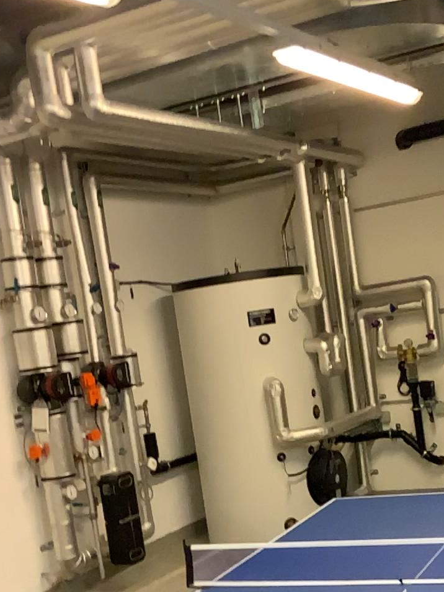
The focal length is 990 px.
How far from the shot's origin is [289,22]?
455cm

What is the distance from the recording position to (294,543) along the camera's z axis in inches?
137

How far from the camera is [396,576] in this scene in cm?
299

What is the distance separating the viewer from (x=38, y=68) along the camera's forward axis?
190 inches
